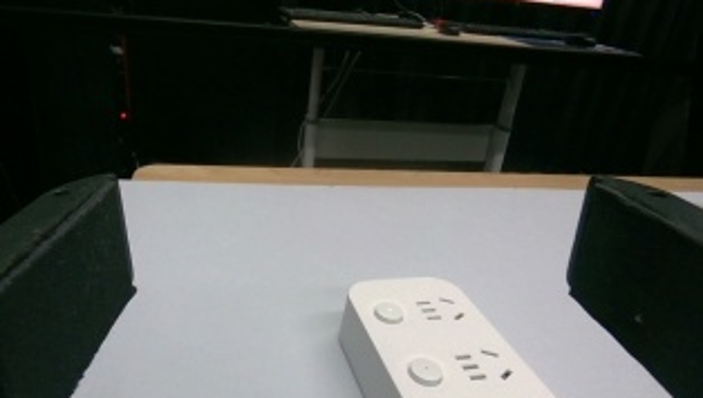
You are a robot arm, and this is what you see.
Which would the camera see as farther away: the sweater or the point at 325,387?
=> not in the image
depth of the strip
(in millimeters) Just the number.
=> 204
